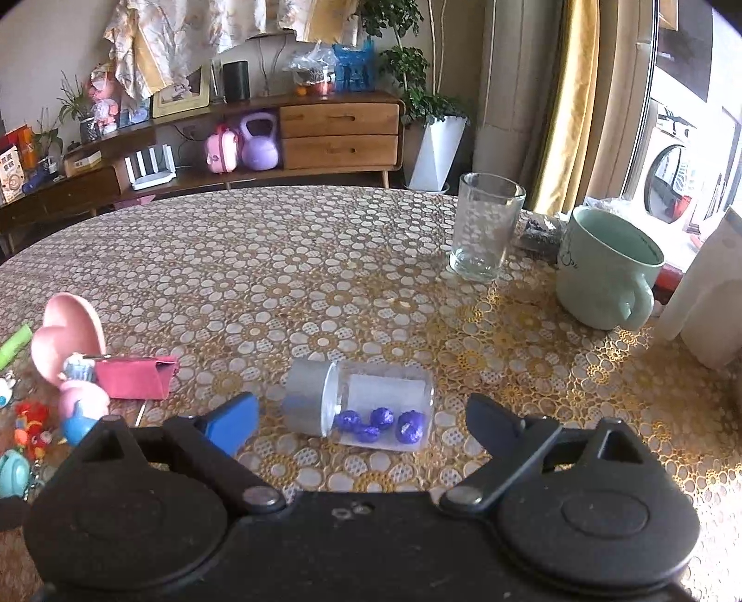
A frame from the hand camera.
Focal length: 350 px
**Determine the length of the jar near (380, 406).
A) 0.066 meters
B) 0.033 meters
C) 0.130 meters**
A) 0.066 meters

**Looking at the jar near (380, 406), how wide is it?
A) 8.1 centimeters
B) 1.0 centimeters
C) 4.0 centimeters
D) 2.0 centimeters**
C) 4.0 centimeters

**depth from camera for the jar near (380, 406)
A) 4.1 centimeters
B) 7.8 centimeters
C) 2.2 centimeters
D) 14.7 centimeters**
D) 14.7 centimeters

